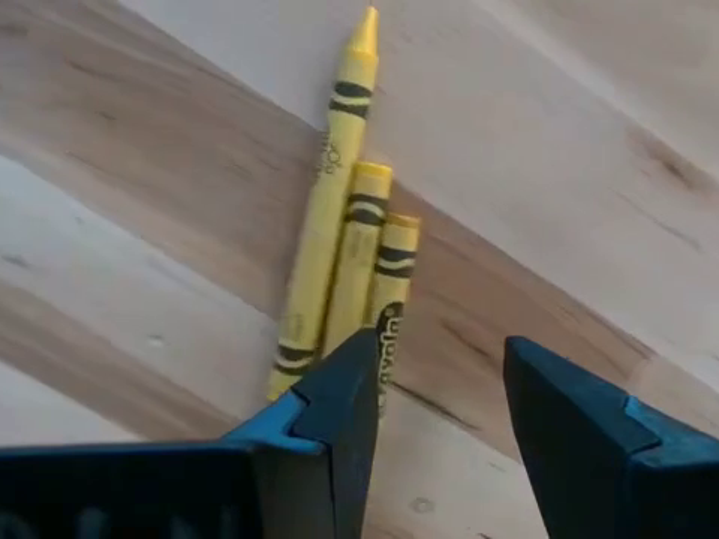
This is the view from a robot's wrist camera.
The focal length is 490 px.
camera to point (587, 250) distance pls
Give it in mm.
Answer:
116 millimetres
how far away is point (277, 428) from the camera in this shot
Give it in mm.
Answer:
64 millimetres
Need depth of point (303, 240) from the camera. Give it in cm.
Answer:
11.4 centimetres
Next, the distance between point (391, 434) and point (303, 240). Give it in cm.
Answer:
5.4 centimetres
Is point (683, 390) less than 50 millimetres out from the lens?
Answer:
No
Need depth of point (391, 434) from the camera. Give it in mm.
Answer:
124 millimetres
